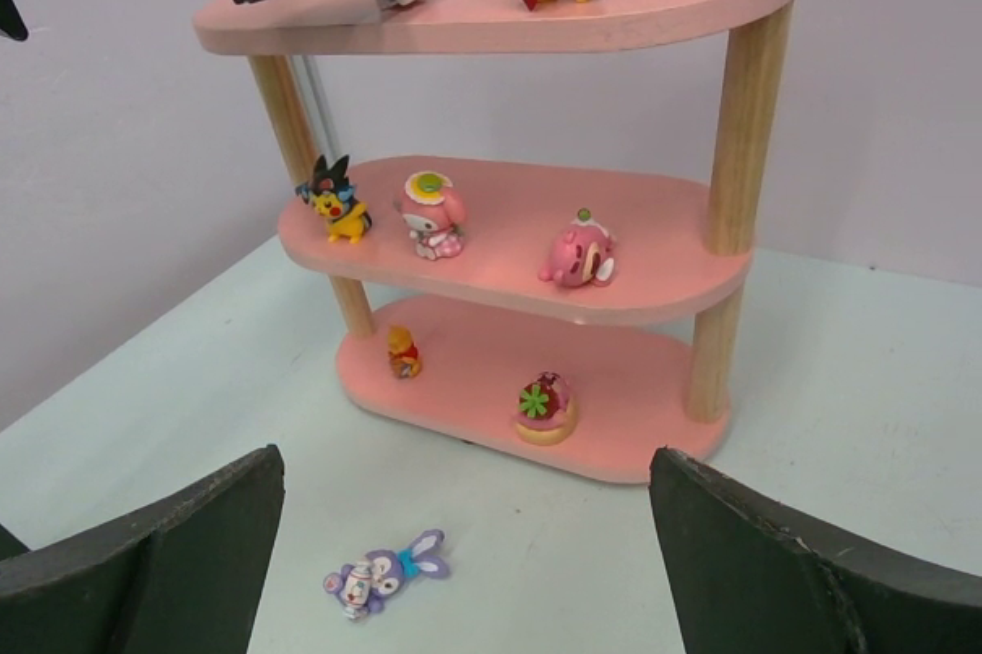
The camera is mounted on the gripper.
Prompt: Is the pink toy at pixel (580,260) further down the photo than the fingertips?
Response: No.

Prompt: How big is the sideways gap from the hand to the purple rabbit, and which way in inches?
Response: 3.0 inches left.

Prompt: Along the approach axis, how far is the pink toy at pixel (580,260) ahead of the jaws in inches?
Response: Around 8.9 inches to go.

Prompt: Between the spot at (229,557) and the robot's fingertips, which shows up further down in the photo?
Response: The spot at (229,557) is further down in the photo.

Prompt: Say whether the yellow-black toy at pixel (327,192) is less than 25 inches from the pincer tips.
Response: yes

